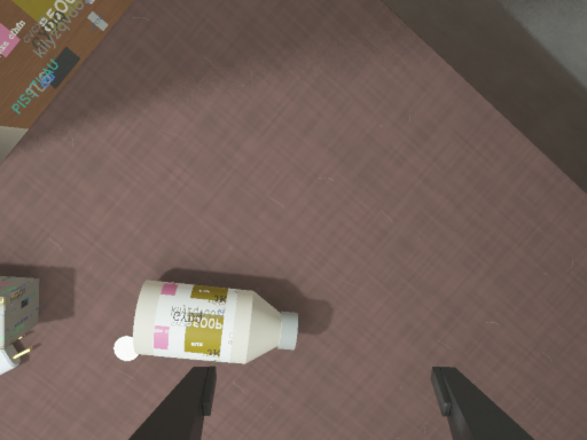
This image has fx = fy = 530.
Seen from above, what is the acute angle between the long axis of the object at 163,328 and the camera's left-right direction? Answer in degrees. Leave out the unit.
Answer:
7
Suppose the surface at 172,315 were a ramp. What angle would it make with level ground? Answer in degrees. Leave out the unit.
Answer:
24
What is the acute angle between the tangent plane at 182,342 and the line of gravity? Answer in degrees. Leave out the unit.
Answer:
74
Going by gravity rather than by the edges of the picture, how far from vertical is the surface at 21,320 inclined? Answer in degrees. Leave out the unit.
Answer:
0
